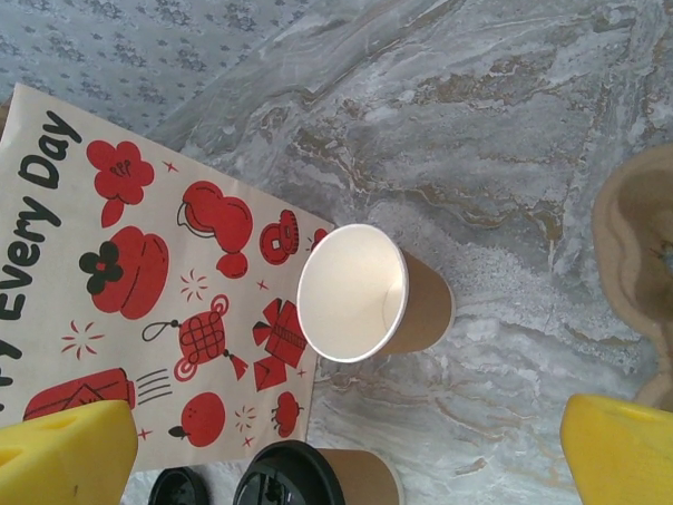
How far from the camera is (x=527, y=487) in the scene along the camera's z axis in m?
0.263

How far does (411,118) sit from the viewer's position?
39.4 cm

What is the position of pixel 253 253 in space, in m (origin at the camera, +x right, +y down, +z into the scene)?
(-0.064, 0.001, 0.339)

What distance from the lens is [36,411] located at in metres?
0.231

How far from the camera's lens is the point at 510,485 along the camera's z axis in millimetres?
269

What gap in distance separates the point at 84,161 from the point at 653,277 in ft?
1.044

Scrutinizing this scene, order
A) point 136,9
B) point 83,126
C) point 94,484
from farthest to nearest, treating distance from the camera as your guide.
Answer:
point 136,9 → point 83,126 → point 94,484

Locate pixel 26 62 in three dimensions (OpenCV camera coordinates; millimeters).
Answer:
(-468, -286, 661)

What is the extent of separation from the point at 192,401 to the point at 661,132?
1.145 ft

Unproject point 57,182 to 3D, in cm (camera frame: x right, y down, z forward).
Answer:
(-15.2, -3.8, 23.8)

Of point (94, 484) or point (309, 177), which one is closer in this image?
point (94, 484)

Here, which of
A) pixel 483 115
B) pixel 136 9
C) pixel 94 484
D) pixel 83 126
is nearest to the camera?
pixel 94 484

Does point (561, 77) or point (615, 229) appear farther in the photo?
point (561, 77)

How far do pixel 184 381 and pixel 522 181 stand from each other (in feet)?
0.905

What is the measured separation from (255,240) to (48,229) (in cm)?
14.0

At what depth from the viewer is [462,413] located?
0.300 m

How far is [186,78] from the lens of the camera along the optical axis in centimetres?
69.3

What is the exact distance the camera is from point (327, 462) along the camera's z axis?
0.262m

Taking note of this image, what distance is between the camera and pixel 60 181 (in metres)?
0.239

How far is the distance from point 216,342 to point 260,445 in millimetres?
97

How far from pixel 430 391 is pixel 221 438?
0.515ft

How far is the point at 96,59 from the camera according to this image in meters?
0.655

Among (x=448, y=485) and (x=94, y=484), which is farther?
(x=448, y=485)
